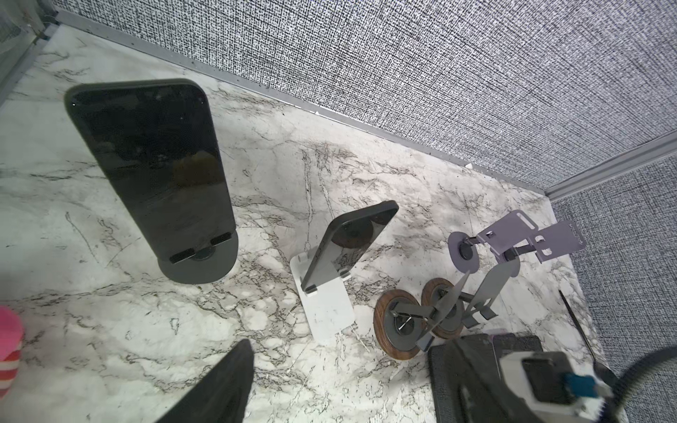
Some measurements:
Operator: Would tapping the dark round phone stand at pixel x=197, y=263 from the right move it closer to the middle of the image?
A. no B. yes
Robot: A
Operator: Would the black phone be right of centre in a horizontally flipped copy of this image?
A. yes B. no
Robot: A
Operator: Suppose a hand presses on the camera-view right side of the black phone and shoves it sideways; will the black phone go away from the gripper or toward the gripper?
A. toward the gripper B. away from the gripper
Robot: B
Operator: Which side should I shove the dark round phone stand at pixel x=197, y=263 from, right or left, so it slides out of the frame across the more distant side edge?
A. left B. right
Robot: A
